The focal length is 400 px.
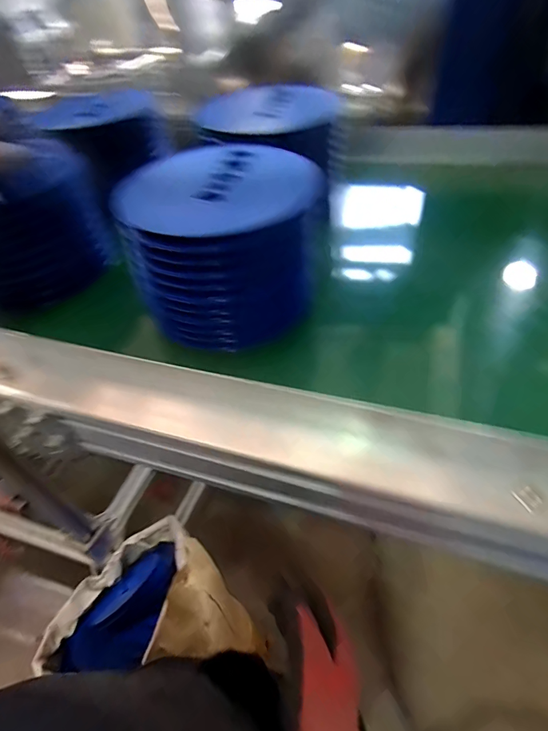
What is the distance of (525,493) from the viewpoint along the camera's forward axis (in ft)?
0.862

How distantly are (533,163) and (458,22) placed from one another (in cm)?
40.6

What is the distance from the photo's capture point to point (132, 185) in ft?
1.201

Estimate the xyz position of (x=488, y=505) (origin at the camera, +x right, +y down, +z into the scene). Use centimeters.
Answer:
(14.9, 9.7, 27.8)

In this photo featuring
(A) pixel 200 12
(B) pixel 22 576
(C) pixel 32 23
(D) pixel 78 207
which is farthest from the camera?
(B) pixel 22 576

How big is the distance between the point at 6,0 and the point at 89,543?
1.654 m

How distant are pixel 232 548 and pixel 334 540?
1.206ft

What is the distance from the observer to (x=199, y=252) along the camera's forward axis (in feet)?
1.008

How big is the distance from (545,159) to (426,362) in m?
1.153

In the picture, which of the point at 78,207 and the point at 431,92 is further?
the point at 431,92

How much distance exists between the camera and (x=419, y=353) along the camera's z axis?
5.496ft

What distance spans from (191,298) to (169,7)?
1.697 meters

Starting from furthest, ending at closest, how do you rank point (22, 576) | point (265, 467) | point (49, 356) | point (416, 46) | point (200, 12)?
point (22, 576), point (200, 12), point (416, 46), point (49, 356), point (265, 467)

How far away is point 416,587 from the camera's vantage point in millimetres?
1264

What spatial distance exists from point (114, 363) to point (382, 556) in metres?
1.254

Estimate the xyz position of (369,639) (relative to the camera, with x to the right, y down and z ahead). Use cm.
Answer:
(27.6, 79.4, 115.9)

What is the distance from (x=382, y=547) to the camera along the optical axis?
1.327 m

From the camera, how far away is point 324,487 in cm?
30.7

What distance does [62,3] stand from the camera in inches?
56.20

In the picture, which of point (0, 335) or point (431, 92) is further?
point (431, 92)

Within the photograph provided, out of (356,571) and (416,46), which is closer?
(416,46)

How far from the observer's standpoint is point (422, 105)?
2.858 ft

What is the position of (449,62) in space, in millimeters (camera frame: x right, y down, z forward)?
(362, -625, 824)
